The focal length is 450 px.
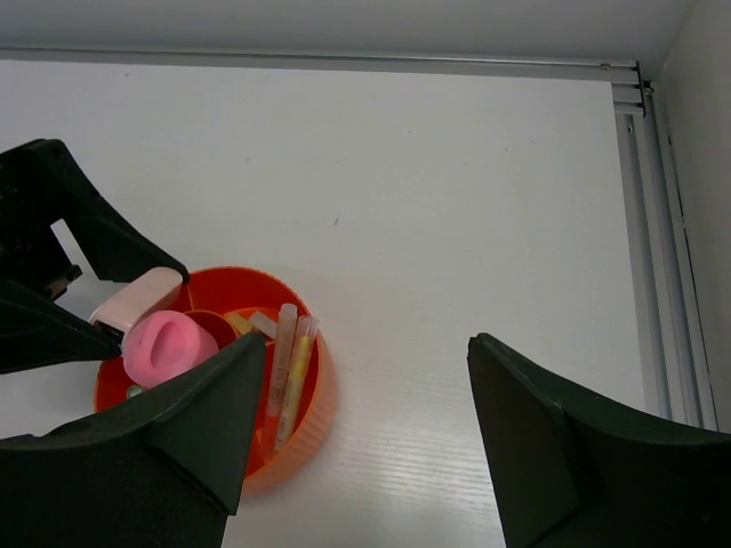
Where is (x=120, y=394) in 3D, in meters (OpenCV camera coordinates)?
(-0.172, 0.078, 0.302)

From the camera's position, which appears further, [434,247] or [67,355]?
[434,247]

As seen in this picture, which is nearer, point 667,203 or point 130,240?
point 130,240

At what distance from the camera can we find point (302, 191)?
462mm

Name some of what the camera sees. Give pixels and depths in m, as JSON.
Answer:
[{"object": "cup", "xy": [318, 401], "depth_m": 0.281}, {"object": "metal rail", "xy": [651, 227], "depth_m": 0.425}, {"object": "yellow stick", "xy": [298, 373], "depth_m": 0.291}]

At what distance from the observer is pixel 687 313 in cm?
39.3

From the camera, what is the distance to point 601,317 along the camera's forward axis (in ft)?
1.23

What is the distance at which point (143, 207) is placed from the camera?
47.1 cm

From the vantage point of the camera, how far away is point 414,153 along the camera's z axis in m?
0.47

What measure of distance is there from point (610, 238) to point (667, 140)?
170 millimetres

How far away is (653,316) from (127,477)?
0.42m

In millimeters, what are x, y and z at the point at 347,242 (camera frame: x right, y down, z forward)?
(-25, -35, 430)

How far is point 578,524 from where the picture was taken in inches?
2.90

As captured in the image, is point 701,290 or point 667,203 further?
point 667,203

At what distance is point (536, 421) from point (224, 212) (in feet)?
1.39

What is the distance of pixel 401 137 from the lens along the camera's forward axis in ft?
1.58

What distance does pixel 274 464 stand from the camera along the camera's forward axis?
10.30 inches

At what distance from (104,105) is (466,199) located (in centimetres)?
45.8
